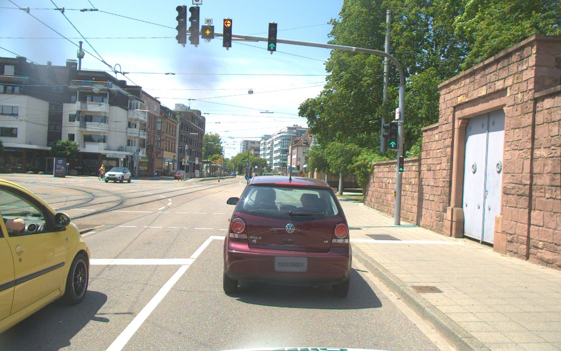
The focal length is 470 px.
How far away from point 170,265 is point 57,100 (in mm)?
71171

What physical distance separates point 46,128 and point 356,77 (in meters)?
59.6

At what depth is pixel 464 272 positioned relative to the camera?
715cm

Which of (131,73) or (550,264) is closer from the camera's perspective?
(550,264)

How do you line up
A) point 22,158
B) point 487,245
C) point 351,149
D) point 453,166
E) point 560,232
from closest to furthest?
point 560,232 → point 487,245 → point 453,166 → point 351,149 → point 22,158

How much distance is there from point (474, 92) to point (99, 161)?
6725cm

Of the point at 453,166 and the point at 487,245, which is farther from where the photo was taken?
the point at 453,166

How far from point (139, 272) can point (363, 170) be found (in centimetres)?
1695

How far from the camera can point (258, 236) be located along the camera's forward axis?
5.49 metres

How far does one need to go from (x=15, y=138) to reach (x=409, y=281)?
69266 millimetres

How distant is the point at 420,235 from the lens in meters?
12.1

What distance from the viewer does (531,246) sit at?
332 inches

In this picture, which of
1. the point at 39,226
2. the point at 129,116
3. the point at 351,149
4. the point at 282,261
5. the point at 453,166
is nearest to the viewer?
the point at 39,226

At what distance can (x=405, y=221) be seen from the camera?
16.3 m

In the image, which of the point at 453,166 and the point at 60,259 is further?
the point at 453,166

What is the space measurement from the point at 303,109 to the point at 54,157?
2141 inches

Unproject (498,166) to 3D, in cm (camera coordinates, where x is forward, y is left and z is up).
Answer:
(1032, -466, 12)

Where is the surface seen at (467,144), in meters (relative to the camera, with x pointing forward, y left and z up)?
(12.05, -4.66, 0.69)

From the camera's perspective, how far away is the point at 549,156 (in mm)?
8031

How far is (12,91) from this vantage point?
64.0 metres

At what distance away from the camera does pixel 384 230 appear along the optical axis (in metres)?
13.6

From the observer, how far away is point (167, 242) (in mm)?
9950

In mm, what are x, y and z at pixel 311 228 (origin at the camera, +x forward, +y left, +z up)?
(5491, -306, -615)
